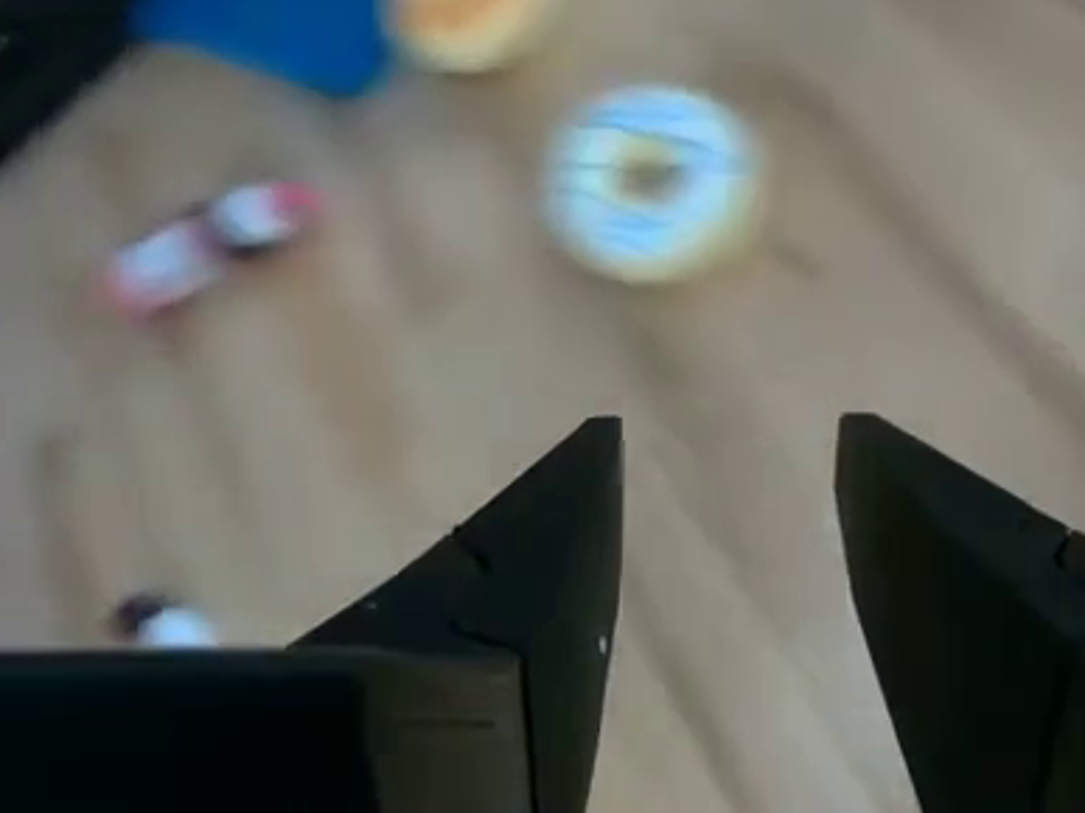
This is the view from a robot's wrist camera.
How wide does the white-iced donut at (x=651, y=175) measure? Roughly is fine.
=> 9 cm
